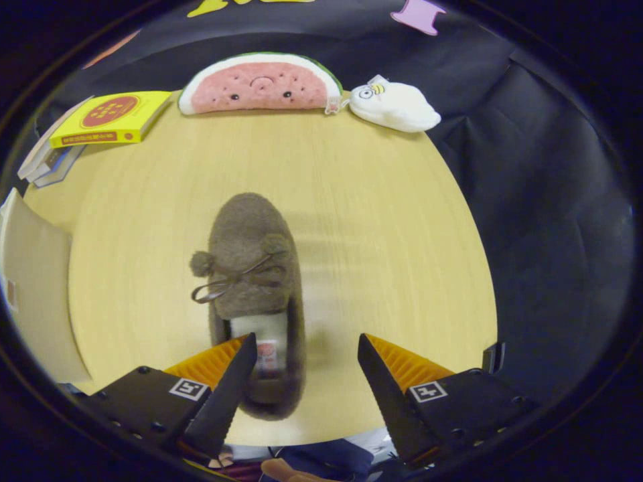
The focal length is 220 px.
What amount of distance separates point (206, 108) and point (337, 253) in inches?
14.68

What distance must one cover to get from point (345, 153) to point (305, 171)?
0.086m

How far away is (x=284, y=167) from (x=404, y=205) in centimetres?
18.7

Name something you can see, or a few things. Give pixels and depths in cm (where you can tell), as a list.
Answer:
- yellow book [111,120]
- round wooden worktop [352,221]: 27.2 cm
- watermelon-slice plush [260,85]
- brown fuzzy moccasin slipper [254,268]
- white plush toy [394,106]: 30.7 cm

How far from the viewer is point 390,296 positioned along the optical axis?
0.240 meters

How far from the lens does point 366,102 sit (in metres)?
0.321

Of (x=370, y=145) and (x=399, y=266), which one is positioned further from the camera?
(x=370, y=145)

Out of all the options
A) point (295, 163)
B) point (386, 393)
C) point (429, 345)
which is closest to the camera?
point (386, 393)

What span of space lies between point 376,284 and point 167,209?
28.1 cm

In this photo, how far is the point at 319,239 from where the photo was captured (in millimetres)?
251

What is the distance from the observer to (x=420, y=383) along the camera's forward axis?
0.236 ft

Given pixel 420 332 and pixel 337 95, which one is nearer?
pixel 420 332

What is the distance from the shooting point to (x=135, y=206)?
209mm

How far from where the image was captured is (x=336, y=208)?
27.5 cm

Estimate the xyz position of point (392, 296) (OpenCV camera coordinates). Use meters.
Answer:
(0.085, 0.076, 0.240)

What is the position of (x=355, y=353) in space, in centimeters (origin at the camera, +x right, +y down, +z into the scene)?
(3.8, 13.9, 20.0)

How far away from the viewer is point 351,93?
0.336 m

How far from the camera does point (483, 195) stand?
0.610m
